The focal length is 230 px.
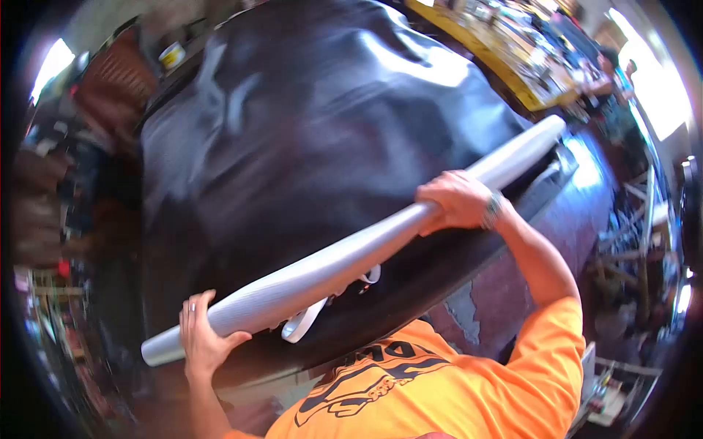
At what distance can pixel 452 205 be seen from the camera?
325 mm

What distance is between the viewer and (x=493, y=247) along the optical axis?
0.388 meters

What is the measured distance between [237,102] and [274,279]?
0.434 m

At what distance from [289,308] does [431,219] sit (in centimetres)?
26.9

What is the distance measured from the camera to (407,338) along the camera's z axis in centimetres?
44.9

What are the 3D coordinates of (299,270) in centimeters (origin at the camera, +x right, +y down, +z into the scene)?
(-8.4, 8.1, 32.4)

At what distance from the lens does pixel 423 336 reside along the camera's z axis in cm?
46.6

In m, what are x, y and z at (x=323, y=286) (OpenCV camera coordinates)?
(-0.048, 0.105, 0.325)

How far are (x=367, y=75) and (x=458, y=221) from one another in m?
0.385

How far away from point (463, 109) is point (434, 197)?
0.945ft

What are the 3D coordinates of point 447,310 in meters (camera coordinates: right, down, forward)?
(0.612, 0.625, 1.312)

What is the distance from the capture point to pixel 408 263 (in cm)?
43.1

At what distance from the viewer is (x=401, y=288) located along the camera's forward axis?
16.61 inches

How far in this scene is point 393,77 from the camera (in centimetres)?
44.6

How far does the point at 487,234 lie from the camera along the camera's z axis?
1.300 ft

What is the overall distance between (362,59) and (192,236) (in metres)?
0.573

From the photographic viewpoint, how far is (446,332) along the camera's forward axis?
125.8cm
